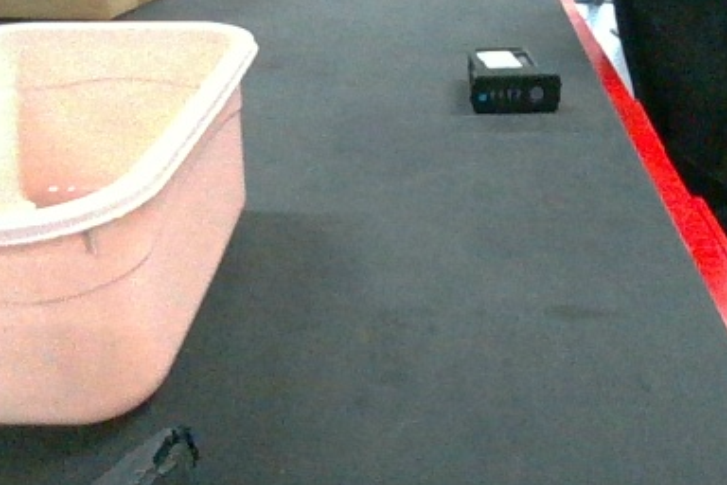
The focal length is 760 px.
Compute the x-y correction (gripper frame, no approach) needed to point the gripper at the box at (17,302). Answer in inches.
left by 7.8 inches, then down by 4.4 inches
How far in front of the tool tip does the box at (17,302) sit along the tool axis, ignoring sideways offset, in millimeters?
~213 millimeters
